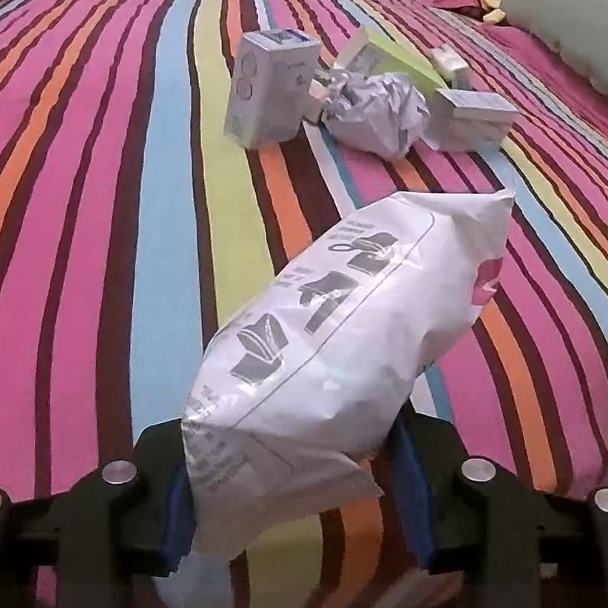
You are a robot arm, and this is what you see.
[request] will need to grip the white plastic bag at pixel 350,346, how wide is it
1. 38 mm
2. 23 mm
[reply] 1. 38 mm
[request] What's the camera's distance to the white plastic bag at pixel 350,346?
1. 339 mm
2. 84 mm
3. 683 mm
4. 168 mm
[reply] 2. 84 mm
